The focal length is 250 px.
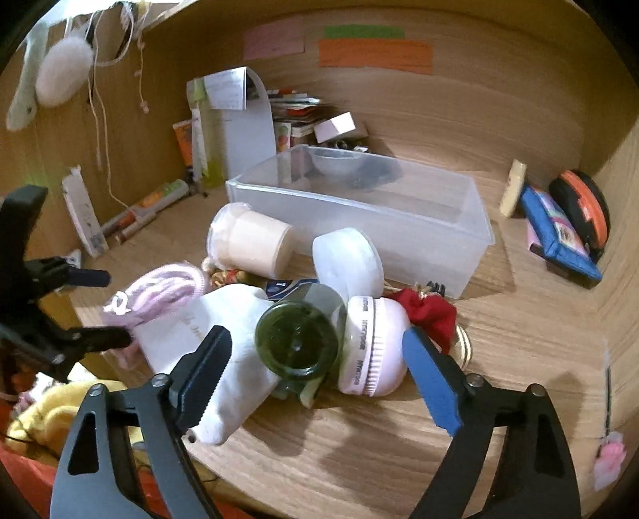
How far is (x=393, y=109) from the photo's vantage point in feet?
1.178

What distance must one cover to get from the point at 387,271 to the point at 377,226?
50 millimetres

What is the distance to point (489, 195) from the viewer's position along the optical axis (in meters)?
0.365

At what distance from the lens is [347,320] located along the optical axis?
0.128 metres

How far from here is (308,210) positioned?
8.60 inches

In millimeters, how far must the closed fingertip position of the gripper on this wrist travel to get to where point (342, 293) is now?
53

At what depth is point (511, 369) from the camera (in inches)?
5.72

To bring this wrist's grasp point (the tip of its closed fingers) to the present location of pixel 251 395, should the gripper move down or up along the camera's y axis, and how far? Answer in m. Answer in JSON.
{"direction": "down", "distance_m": 0.034}

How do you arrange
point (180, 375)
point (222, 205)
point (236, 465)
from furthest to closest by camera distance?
point (222, 205)
point (236, 465)
point (180, 375)

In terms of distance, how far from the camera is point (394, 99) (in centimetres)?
34.6

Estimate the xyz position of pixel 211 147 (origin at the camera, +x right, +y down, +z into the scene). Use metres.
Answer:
(-0.194, -0.219, 0.392)

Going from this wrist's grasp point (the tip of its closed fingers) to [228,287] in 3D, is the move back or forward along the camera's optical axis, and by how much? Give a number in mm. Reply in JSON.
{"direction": "forward", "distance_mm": 48}

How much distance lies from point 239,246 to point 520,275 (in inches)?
12.54

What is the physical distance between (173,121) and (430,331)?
553 millimetres

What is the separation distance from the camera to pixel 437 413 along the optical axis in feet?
0.214

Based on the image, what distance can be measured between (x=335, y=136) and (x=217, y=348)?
0.376 meters

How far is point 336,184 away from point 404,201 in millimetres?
105

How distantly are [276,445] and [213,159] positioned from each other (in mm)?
456

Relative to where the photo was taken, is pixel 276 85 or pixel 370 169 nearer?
pixel 370 169

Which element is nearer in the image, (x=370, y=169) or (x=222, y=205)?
(x=370, y=169)

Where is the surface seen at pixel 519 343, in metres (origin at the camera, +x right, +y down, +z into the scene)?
(0.188, 0.071, 0.162)

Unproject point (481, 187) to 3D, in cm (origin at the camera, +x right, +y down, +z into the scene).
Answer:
(30.5, -14.6, 36.5)

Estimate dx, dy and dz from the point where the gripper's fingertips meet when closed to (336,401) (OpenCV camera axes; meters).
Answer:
(0.013, 0.054, 0.018)

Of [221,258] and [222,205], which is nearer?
[221,258]

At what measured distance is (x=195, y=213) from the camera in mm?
355

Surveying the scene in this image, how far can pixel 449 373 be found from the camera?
7.0 centimetres

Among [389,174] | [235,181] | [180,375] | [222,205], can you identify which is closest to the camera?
[180,375]
